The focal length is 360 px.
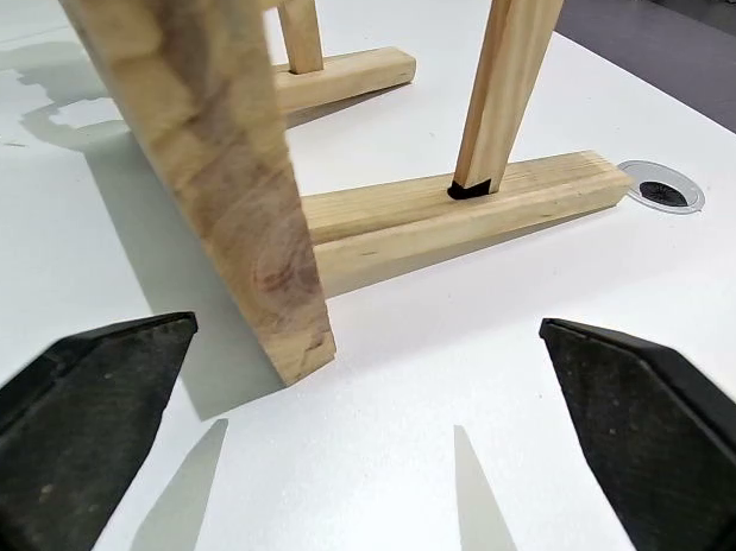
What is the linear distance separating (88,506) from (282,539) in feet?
0.215

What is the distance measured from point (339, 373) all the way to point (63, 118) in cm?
29.7

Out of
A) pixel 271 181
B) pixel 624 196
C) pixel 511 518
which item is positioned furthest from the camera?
pixel 624 196

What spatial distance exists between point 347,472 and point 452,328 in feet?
0.245

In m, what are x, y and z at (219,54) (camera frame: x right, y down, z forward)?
(-0.027, -0.040, 0.069)

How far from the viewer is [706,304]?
0.577 ft

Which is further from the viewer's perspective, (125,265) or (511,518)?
(125,265)

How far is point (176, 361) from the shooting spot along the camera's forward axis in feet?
0.293

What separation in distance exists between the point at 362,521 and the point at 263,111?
0.390ft

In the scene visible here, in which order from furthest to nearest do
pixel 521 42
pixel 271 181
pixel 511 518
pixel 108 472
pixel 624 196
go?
1. pixel 624 196
2. pixel 521 42
3. pixel 511 518
4. pixel 271 181
5. pixel 108 472

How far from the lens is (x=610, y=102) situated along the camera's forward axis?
331 millimetres

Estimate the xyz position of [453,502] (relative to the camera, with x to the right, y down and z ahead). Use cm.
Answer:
(2.8, 7.5, 11.4)

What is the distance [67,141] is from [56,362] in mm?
269

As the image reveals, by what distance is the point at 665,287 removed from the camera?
0.182m

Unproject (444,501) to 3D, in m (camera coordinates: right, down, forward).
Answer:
(0.025, 0.075, 0.115)

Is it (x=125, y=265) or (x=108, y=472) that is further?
(x=125, y=265)

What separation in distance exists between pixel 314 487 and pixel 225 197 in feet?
0.311

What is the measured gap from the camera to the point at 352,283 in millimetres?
175

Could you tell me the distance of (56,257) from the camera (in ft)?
0.598

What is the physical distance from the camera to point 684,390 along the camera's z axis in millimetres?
56

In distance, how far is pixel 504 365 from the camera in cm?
14.9

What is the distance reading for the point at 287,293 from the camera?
0.113 m

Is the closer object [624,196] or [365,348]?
[365,348]
